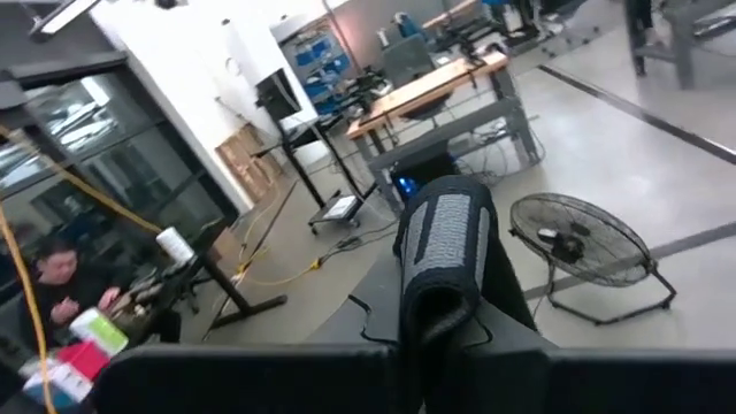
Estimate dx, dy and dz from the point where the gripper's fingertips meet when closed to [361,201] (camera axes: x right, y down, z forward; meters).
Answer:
(-0.104, -0.105, 3.754)

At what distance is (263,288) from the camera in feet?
11.453

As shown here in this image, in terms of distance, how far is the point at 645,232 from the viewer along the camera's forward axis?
1.880 metres

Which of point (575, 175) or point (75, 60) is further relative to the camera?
point (75, 60)

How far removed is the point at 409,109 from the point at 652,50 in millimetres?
2189

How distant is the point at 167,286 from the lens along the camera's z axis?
2296 mm

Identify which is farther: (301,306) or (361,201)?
(361,201)

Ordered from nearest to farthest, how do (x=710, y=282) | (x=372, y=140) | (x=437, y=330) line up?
1. (x=437, y=330)
2. (x=710, y=282)
3. (x=372, y=140)

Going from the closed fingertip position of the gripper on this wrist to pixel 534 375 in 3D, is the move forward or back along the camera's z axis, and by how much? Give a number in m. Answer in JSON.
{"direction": "back", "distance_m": 0.072}

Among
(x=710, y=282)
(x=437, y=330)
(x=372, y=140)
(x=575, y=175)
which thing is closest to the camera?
(x=437, y=330)

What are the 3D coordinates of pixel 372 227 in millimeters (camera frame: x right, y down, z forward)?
(11, 158, 3479)

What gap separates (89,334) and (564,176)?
2.951 metres

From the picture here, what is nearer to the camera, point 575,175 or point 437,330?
point 437,330

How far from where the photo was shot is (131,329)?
195.5cm

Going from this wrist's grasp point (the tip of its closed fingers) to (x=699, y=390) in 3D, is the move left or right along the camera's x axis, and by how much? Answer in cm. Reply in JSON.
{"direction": "right", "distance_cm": 2.2}

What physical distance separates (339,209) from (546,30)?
10.787 feet

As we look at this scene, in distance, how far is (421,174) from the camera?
295.6 cm

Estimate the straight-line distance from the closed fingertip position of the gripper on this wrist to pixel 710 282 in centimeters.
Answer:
200.1

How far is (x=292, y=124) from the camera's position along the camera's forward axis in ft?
11.093

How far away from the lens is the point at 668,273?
1638 millimetres

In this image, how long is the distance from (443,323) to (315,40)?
14.372 ft

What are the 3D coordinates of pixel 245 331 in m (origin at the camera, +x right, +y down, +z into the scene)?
(-1.026, 0.996, 3.037)

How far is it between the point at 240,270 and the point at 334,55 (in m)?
2.544

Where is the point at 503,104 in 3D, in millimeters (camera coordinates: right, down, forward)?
(982, -787, 2753)

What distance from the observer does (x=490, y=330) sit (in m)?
0.062

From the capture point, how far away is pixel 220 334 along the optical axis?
319.5 cm
